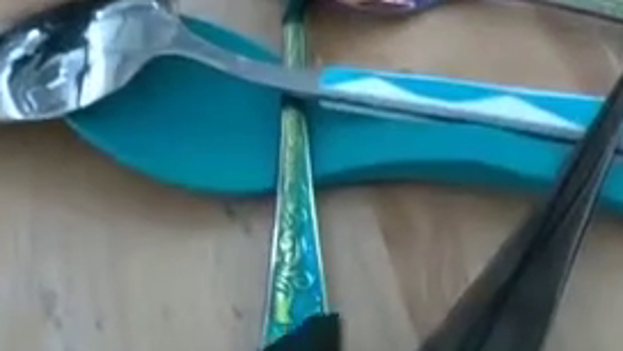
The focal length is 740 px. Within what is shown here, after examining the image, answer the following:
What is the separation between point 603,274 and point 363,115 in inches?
2.06

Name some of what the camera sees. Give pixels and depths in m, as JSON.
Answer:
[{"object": "dark steel spoon", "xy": [596, 177], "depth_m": 0.121}]

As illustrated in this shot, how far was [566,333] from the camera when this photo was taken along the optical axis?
11.8 centimetres

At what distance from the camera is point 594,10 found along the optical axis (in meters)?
0.152

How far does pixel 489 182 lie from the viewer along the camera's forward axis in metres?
0.131

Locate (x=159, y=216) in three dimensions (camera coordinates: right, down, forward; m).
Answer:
(-0.027, 0.008, 0.141)

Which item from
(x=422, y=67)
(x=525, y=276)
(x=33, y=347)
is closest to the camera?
(x=525, y=276)

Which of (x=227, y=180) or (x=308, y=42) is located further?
(x=308, y=42)

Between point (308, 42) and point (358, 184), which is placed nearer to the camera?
point (358, 184)

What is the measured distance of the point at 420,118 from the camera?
137mm

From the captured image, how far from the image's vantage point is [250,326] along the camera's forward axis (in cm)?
12.7

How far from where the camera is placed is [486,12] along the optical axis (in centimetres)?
15.9

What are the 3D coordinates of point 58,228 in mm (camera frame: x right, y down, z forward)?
(-45, 10, 143)

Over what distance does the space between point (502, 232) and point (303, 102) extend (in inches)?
1.78

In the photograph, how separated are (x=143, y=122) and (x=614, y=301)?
0.301 feet

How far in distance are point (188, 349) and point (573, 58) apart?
94mm

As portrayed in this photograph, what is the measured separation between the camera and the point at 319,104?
143mm

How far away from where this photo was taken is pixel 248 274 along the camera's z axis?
0.132m
